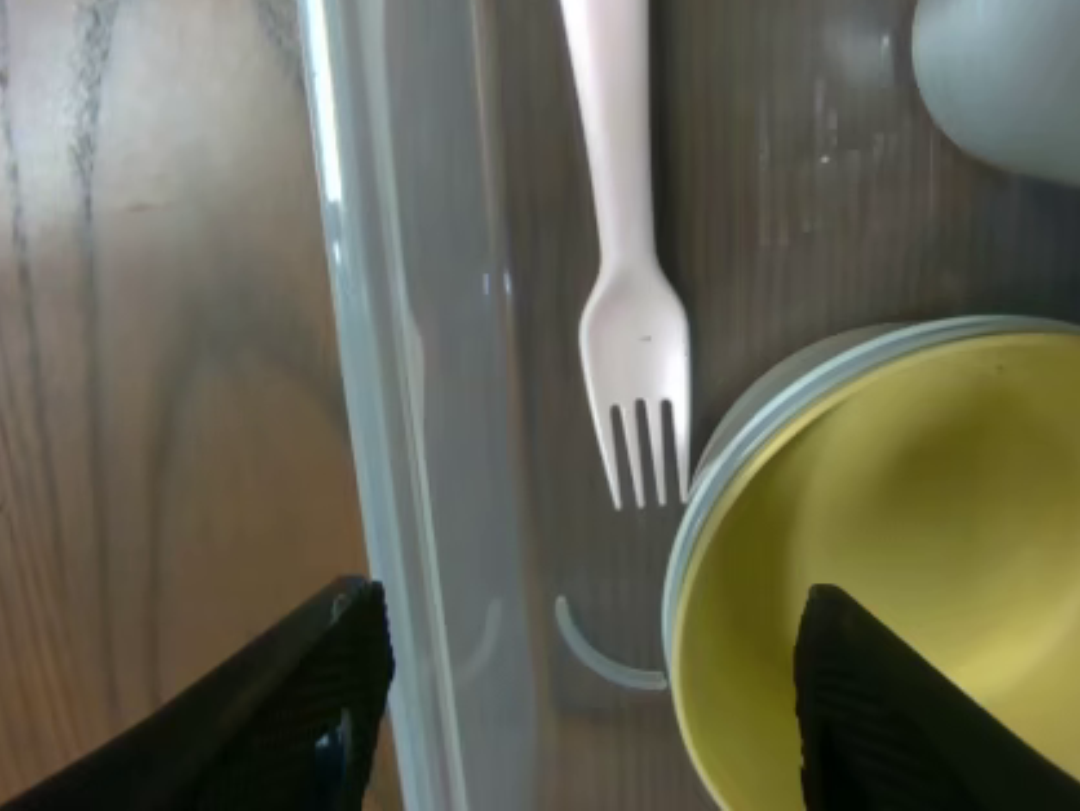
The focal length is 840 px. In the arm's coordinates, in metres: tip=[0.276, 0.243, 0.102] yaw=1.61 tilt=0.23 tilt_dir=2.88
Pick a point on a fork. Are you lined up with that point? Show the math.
Fork: at (631, 329)
Spot straight below the gripper: (552, 388)
Error right in the image ≈ 0.019 m
Error up in the image ≈ 0.016 m
Image right, in the arm's axes = (cos(yaw), sin(yaw)) = (cos(1.61), sin(1.61)) = (-0.039, 0.999)
Image up, in the arm's axes = (-sin(yaw), cos(yaw)) = (-0.999, -0.039)
Move = error right * image right + error up * image up = 0.019 * (-0.039, 0.999) + 0.016 * (-0.999, -0.039) = (-0.017, 0.018) m
New position = tip + move = (0.276, 0.243) + (-0.017, 0.018) = (0.259, 0.261) m
Length of the move = sqrt((-0.017)^2 + 0.018^2) = 0.025 m
Lined up (within 0.02 m)? 0.025 >= 0.02, so no
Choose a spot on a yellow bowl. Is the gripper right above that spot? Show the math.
Yellow bowl: at (1029, 486)
Spot straight below the gripper: (552, 388)
Error right in the image ≈ 0.112 m
Error up in the image ≈ -0.020 m
Image right, in the arm's axes = (cos(yaw), sin(yaw)) = (cos(1.61), sin(1.61)) = (-0.039, 0.999)
Image up, in the arm's axes = (-sin(yaw), cos(yaw)) = (-0.999, -0.039)
Move = error right * image right + error up * image up = 0.112 * (-0.039, 0.999) + (-0.020) * (-0.999, -0.039) = (0.016, 0.113) m
New position = tip + move = (0.276, 0.243) + (0.016, 0.113) = (0.292, 0.356) m
Length of the move = sqrt(0.016^2 + 0.113^2) = 0.114 m
Lined up (within 0.02 m)? 0.114 >= 0.02, so no
